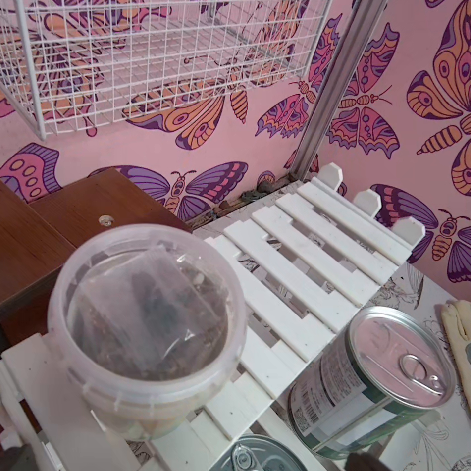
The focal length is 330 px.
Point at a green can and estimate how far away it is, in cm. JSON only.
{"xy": [380, 377], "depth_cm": 22.0}
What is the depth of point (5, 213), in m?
0.277
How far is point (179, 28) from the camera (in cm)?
37.6
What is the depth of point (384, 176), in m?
0.705
